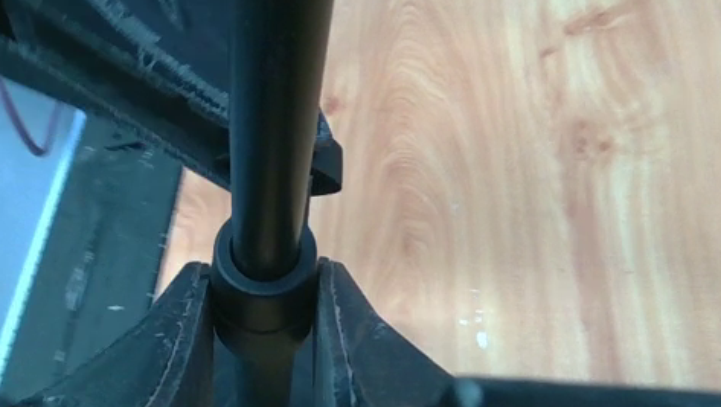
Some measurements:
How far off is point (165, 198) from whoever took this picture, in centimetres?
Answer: 46
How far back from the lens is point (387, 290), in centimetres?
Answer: 37
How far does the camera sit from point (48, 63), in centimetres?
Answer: 13
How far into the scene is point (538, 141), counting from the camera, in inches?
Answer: 15
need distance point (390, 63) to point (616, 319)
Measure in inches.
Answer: 9
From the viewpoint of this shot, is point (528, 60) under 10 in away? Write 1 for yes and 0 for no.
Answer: 0
